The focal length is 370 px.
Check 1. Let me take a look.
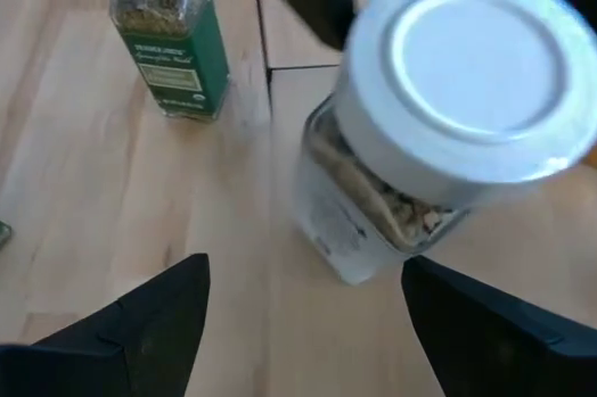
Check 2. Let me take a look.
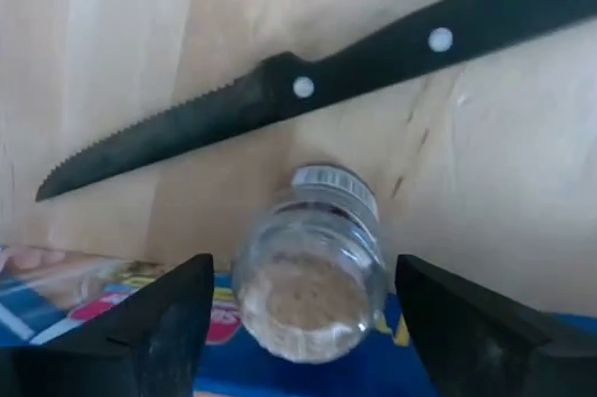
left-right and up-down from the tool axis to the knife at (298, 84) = 0cm to the left, 5cm up.
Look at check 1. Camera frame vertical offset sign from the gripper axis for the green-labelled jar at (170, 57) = Up.
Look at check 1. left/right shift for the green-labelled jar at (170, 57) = 7cm to the left.
